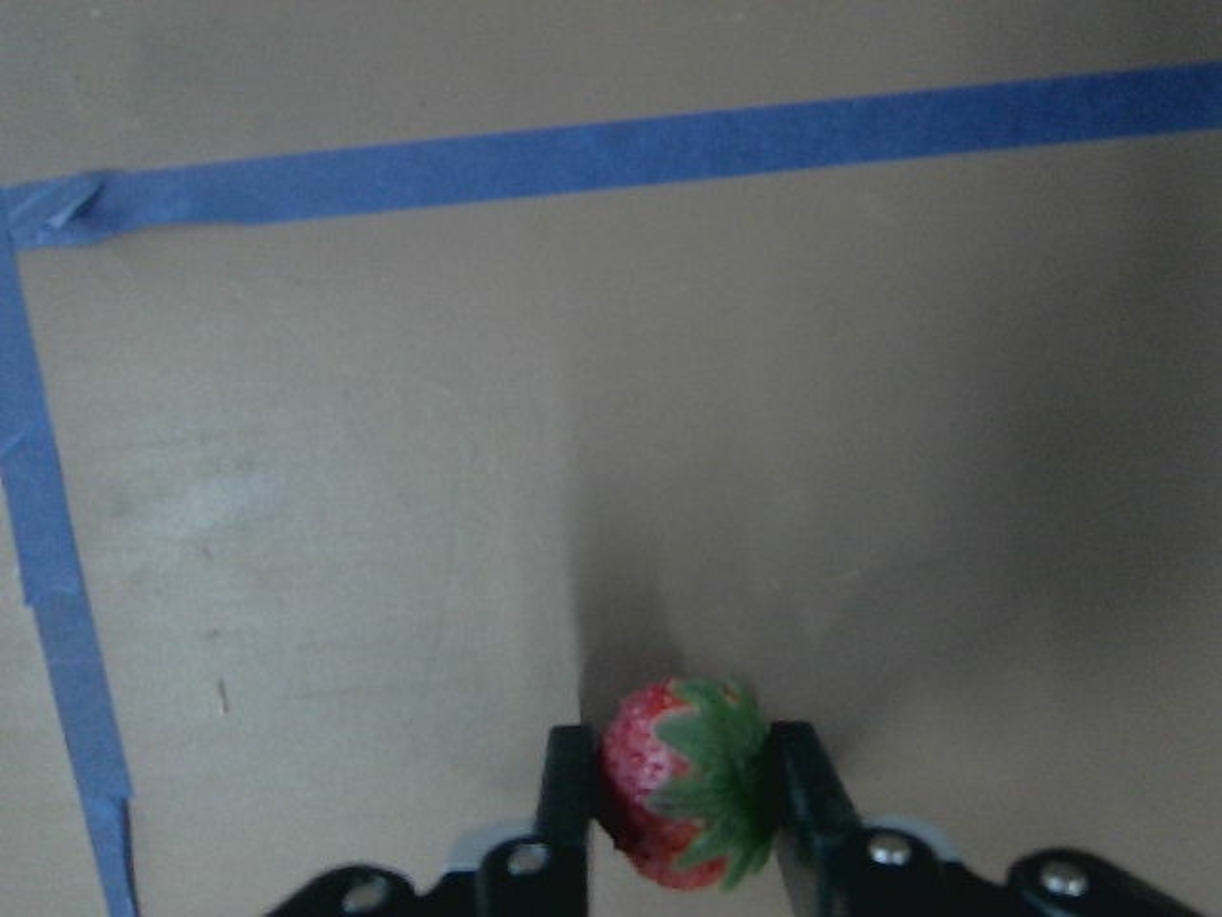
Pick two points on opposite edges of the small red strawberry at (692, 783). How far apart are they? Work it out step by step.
Actual size ~ 2.6 cm
Edge pixels: (603, 787), (761, 781)
Size in the image = sqrt((761 - 603)**2 + (787 - 781)**2) = 158 px
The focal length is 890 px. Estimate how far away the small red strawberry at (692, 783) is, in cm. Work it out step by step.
Depth = focal length * actual size / size in the image = 890 * 2.6 / 158 = 14.6 cm
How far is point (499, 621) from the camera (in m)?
0.156
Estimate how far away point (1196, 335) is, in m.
0.146
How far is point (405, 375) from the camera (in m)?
0.146
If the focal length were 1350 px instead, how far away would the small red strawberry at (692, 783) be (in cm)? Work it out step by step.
Depth = focal length * actual size / size in the image = 1350 * 2.6 / 158 = 22.2 cm
